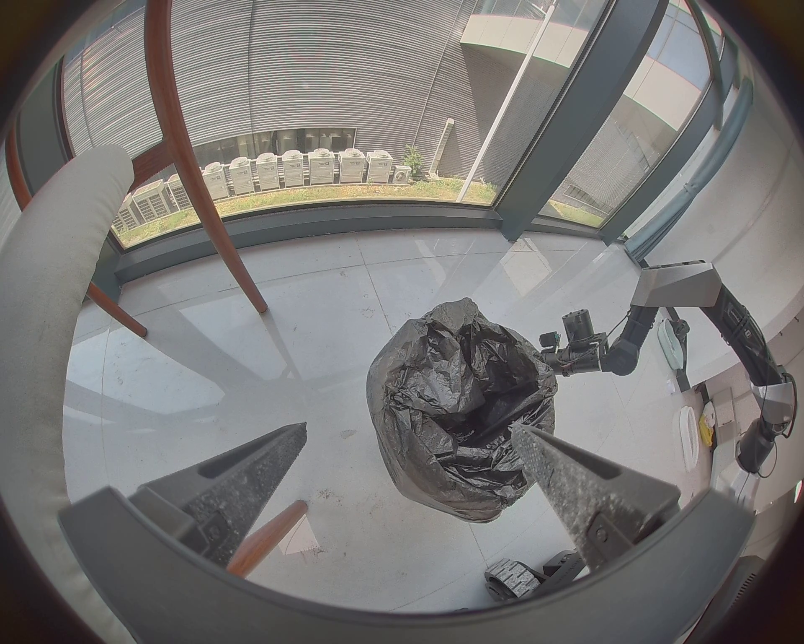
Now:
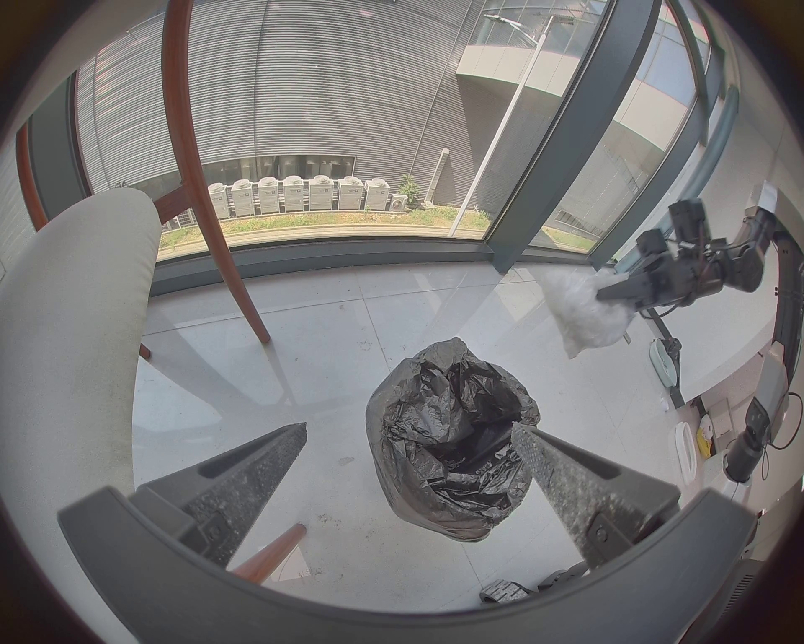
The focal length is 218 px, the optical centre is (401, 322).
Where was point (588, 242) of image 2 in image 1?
[596, 218]
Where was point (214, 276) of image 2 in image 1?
[208, 248]
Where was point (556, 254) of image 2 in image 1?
[567, 226]
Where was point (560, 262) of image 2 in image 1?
[570, 234]
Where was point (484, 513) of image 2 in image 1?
[497, 493]
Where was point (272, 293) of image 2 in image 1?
[269, 262]
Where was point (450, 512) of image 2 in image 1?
[461, 492]
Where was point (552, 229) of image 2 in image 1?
[561, 204]
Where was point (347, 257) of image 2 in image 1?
[348, 221]
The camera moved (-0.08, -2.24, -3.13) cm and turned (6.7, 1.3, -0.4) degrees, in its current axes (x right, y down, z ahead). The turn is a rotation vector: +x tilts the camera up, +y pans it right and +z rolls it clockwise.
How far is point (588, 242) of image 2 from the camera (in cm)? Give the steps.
Match in image 1: (596, 218)
Lens distortion: too large to triangulate
Depth by eye ~ 135.6 cm
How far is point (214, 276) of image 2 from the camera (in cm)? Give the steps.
Match in image 1: (208, 248)
Lens distortion: too large to triangulate
Depth by eye ~ 50.4 cm
